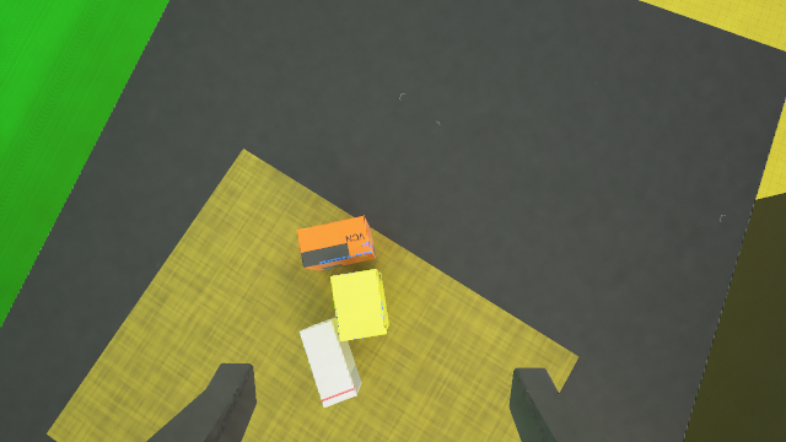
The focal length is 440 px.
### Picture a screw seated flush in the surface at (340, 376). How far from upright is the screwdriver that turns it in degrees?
1°.

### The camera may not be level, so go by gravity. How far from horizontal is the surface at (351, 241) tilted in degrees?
0°.

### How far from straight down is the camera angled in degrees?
8°.

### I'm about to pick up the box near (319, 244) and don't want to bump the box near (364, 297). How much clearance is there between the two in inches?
0.4 in.

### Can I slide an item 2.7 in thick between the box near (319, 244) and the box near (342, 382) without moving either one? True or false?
False.

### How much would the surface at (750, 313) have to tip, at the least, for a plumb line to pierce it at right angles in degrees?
90°.

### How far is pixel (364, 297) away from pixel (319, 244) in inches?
2.1 in.

